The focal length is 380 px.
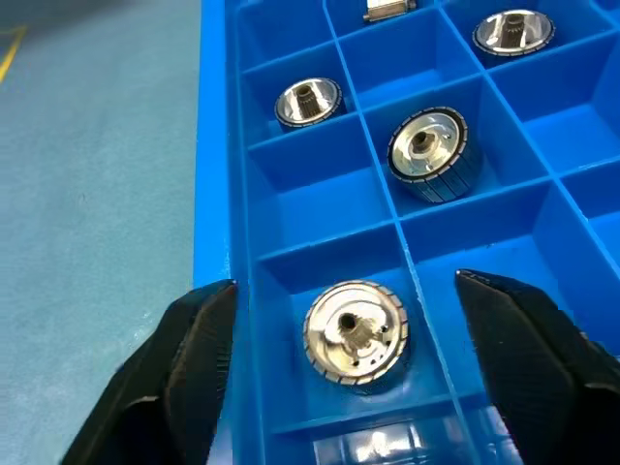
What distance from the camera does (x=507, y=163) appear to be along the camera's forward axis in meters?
0.152

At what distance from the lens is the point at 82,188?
0.793 ft

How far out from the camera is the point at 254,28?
0.211 metres

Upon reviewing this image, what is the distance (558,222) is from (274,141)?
112 mm

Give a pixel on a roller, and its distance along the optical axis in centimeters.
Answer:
(356, 333), 12.8 centimeters

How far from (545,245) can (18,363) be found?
24.7 cm

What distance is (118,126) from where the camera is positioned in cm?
26.5

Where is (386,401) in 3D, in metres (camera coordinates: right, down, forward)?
(0.027, 0.058, 0.134)

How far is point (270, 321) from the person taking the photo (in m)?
0.131

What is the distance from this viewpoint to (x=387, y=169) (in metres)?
0.177

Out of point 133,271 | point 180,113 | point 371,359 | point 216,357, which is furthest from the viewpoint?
point 180,113

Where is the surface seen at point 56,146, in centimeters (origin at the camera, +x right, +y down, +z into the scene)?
(-18.0, -6.6, 27.0)

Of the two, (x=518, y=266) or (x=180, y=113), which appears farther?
(x=180, y=113)

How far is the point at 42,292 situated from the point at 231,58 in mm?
162

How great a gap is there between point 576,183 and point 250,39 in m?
0.175

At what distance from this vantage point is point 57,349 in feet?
0.620

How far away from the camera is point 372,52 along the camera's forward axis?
0.191m
